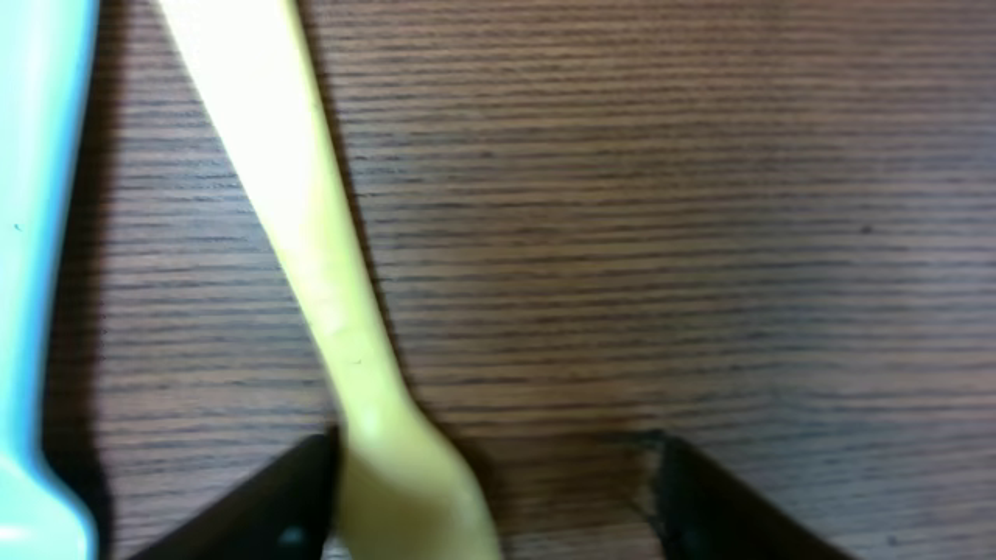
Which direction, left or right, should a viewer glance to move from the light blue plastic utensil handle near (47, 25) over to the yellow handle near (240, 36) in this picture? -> right
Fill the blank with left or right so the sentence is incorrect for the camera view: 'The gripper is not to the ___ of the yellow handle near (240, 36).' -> right
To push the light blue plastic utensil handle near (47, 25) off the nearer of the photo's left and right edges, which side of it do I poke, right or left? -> right
